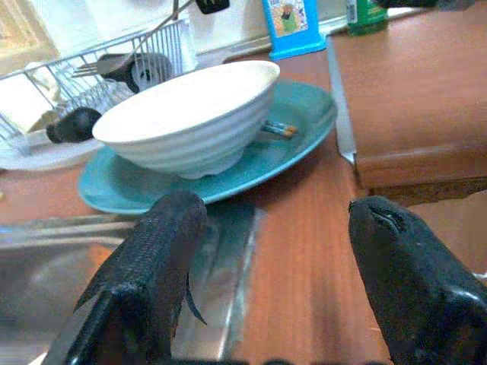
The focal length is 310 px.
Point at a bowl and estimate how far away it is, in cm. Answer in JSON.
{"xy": [188, 127], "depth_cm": 19.1}
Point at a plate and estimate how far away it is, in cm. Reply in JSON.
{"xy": [114, 185], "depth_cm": 26.4}
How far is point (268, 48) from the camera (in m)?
0.668
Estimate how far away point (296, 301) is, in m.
0.156
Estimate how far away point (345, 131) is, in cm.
28.4
